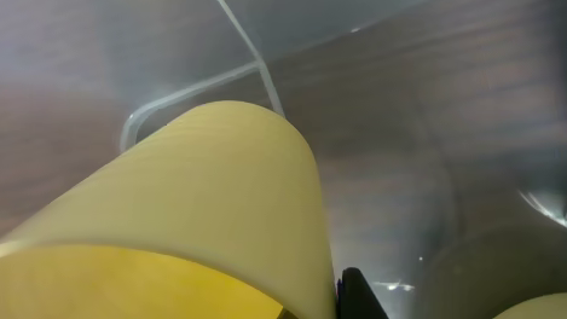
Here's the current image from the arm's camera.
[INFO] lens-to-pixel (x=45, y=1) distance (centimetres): 19.9
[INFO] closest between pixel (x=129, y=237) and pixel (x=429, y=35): pixel (x=129, y=237)
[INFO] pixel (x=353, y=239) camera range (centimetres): 16.8
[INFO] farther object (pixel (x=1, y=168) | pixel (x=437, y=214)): pixel (x=1, y=168)
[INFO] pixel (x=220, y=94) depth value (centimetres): 18.0
